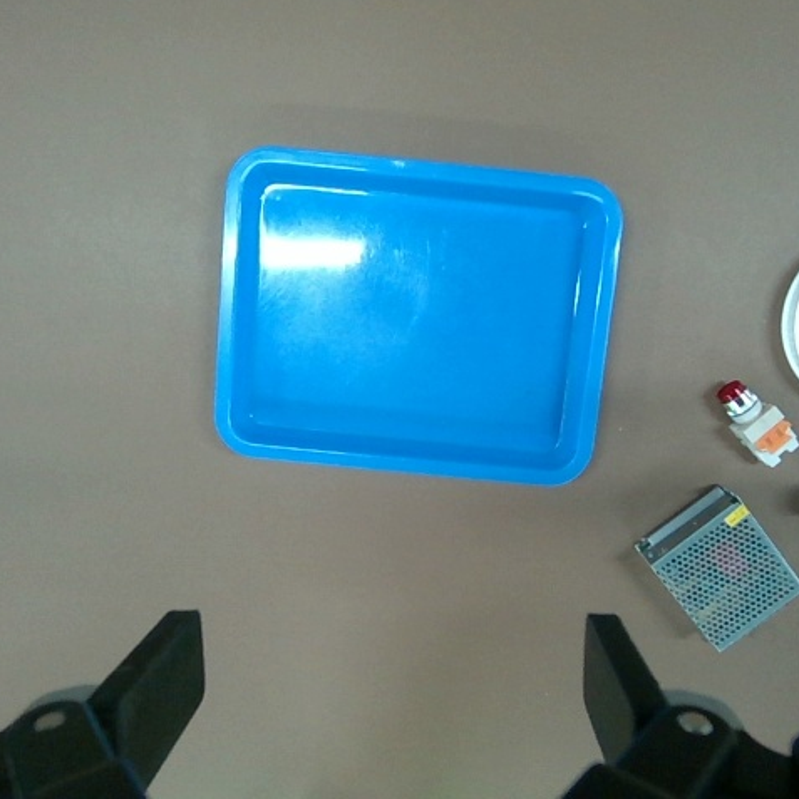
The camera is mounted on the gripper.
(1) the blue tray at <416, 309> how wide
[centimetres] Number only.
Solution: 33.4
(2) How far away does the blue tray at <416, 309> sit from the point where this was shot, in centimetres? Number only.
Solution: 58.3
